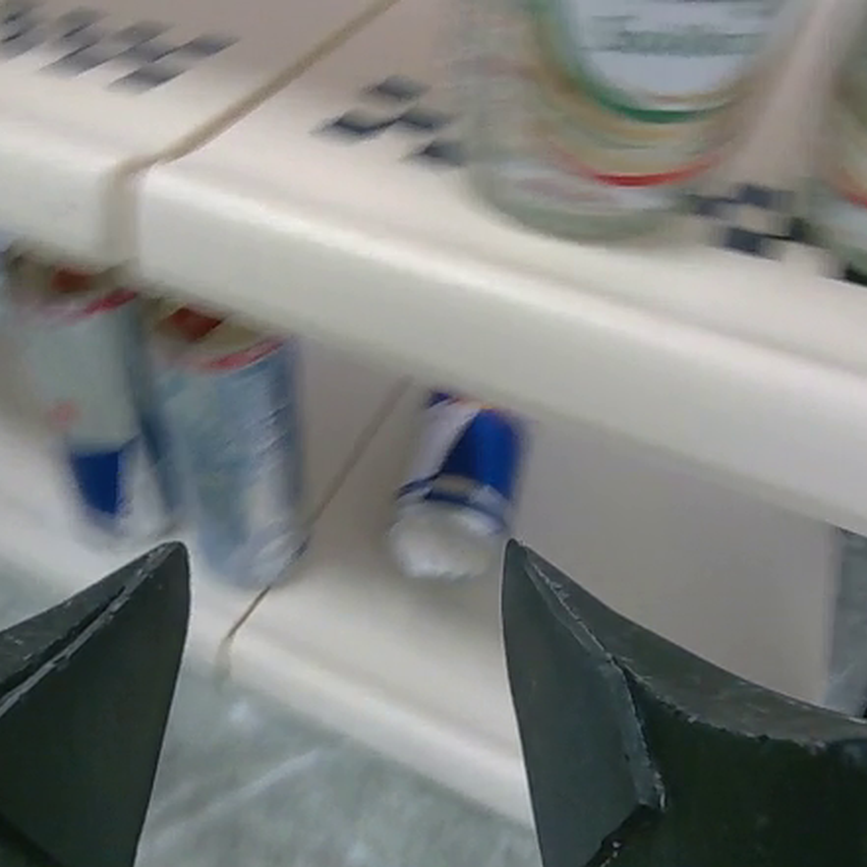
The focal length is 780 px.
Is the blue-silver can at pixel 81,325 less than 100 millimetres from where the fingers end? no
